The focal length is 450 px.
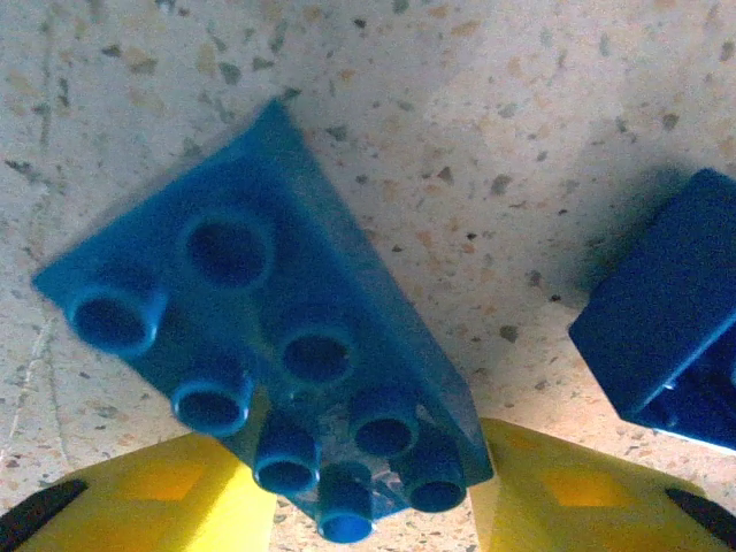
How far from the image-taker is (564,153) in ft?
0.208

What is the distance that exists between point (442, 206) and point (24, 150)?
0.194 ft

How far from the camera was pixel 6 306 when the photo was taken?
0.074m

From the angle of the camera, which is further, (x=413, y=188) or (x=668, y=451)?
(x=668, y=451)

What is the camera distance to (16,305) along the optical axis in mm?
74

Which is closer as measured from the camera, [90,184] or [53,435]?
[90,184]

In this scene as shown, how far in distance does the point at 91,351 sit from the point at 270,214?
57 mm

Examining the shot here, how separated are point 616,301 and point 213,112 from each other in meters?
0.064

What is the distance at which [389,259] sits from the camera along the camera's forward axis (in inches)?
2.82

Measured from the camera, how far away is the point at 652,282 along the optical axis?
0.063m

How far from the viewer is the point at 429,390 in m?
0.061

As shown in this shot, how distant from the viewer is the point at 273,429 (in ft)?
0.206

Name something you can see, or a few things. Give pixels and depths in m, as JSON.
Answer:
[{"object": "bench", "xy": [516, 115], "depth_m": 0.060}, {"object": "blue brick", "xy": [263, 345], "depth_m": 0.054}]

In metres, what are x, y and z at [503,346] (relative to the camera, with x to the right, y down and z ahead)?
(0.025, 0.013, 0.082)

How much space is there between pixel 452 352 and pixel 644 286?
0.109ft

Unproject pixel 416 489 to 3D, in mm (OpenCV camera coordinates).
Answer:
(8, 34, 71)

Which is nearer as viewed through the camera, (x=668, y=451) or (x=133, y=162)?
(x=133, y=162)

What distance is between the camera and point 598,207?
68 millimetres
